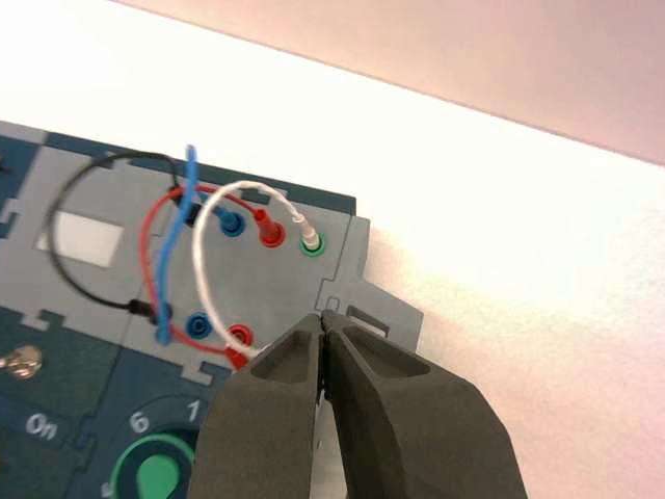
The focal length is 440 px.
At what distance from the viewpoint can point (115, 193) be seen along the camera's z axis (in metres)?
0.25

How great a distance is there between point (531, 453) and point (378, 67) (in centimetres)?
28.7

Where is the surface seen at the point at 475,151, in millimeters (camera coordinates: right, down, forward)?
(104, -73, 334)

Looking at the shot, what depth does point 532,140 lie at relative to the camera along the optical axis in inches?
13.14

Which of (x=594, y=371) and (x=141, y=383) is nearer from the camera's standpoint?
(x=141, y=383)

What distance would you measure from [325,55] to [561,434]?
1.031 feet

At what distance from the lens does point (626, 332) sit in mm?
295

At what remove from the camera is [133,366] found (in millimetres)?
222

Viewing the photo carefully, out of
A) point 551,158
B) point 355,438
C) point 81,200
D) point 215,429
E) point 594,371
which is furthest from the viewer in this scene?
point 551,158

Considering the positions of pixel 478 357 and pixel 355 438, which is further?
pixel 478 357

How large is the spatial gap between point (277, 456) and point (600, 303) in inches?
11.60

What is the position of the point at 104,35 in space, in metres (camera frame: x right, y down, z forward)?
(-0.211, -0.198, 0.389)

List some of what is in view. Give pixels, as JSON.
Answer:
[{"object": "looped jumper wires", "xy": [169, 239]}]

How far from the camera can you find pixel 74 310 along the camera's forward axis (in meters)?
0.23

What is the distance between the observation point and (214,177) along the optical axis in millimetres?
246

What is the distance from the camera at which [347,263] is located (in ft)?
0.75

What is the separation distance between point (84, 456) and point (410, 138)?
0.29 meters

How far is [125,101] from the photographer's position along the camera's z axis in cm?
36.8
